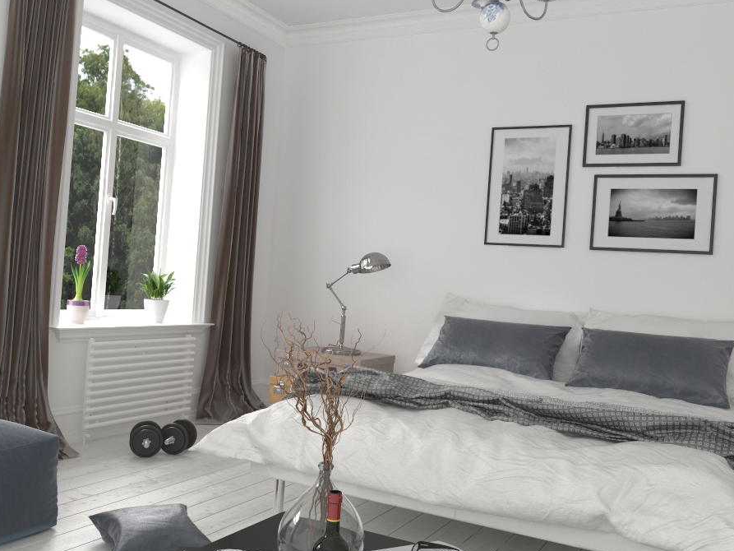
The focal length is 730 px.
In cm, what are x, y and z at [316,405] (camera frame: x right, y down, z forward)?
(-21, 55, 308)

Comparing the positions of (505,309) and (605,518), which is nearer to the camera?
(605,518)

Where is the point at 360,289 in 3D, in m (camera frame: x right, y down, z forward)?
(-0.05, 0.11, 5.47)

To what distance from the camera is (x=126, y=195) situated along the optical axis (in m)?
4.98

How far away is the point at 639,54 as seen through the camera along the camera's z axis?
15.1 feet

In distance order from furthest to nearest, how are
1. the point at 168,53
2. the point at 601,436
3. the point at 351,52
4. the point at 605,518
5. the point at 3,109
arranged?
1. the point at 351,52
2. the point at 168,53
3. the point at 3,109
4. the point at 601,436
5. the point at 605,518

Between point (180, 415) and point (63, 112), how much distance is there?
2.17 m

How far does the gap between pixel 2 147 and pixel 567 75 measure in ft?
11.3

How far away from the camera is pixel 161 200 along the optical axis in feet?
17.2

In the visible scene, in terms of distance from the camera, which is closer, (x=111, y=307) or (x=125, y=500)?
(x=125, y=500)

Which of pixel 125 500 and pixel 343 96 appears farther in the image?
pixel 343 96

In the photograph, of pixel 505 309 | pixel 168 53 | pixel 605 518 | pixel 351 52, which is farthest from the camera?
pixel 351 52

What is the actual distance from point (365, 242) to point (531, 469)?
317cm

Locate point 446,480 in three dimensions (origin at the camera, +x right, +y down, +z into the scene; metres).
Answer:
(0.28, 0.73, 2.60)

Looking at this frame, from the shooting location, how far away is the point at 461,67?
5.17 meters

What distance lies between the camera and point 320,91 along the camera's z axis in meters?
5.71

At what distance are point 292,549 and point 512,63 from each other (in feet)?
13.4

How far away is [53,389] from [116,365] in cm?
39

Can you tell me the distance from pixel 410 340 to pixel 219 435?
2412 mm

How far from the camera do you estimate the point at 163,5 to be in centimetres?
468

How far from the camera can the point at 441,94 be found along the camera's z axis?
5229mm

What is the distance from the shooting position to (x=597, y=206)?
4681mm

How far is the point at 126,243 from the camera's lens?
16.4 ft
